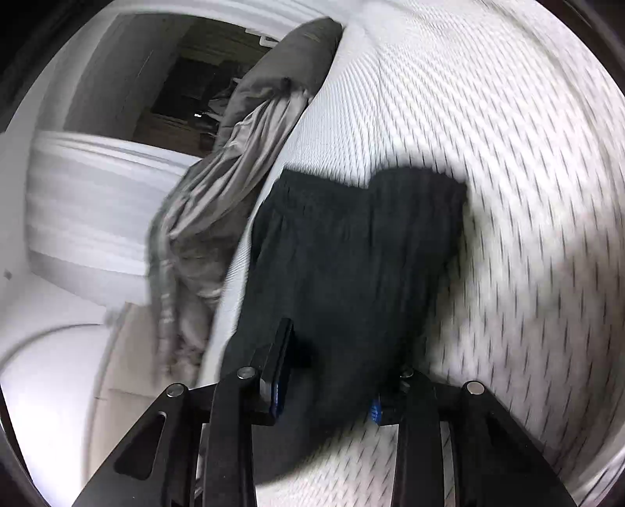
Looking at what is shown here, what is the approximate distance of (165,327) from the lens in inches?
30.15

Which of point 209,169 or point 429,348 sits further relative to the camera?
point 209,169

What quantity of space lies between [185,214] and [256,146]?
0.29 m

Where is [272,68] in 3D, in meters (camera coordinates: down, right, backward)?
(-0.602, -0.141, -0.537)

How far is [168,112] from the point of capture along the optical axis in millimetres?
2698

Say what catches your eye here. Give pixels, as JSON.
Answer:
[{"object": "pants", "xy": [351, 265]}]

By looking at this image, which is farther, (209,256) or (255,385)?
(209,256)

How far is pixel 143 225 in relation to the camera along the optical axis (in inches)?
65.68

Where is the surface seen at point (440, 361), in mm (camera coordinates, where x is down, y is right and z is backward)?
(43, 55, -93)

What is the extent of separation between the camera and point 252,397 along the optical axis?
72mm

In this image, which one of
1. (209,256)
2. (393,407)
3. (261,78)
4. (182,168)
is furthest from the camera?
(182,168)

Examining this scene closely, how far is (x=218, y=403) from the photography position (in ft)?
0.20

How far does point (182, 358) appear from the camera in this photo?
866 millimetres

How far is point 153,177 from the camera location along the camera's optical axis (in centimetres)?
148.6

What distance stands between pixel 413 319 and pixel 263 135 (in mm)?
707

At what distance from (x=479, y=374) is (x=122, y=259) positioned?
2.46 meters

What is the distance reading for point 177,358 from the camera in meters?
0.86

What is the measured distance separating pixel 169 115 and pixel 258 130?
366.0 cm
